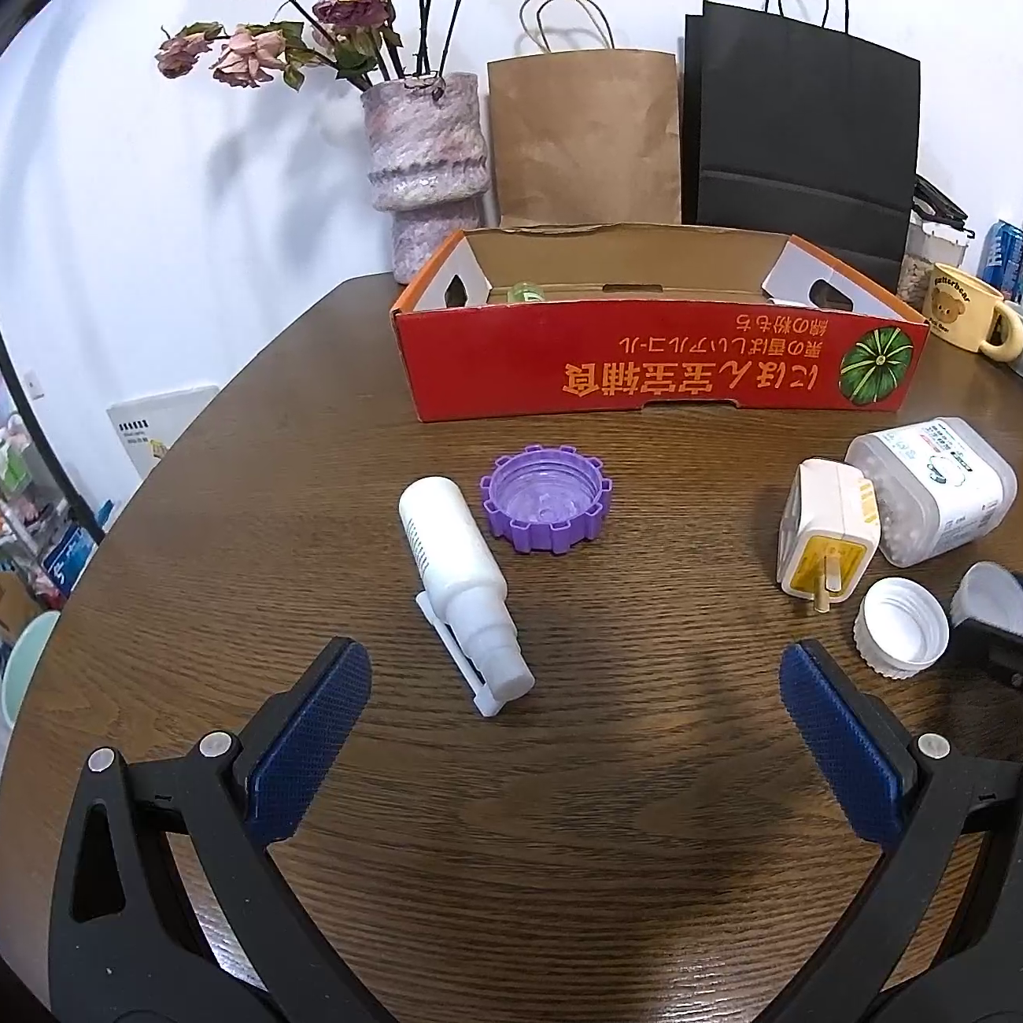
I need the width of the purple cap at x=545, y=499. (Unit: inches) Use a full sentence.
The physical width of the purple cap at x=545, y=499 comes out to 2.1 inches.
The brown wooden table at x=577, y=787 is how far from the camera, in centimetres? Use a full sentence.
The brown wooden table at x=577, y=787 appears at a camera distance of 12.9 centimetres.
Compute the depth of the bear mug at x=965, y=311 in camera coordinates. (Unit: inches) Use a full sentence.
The bear mug at x=965, y=311 appears at a camera distance of 14.4 inches.
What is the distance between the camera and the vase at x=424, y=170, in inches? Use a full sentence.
The vase at x=424, y=170 has a depth from the camera of 14.8 inches.
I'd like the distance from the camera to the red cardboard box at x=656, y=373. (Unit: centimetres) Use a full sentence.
The red cardboard box at x=656, y=373 is at a depth of 25.8 centimetres.
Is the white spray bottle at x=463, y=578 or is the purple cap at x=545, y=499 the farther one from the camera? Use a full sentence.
Comparing the white spray bottle at x=463, y=578 with the purple cap at x=545, y=499, the object at greater depth is the purple cap.
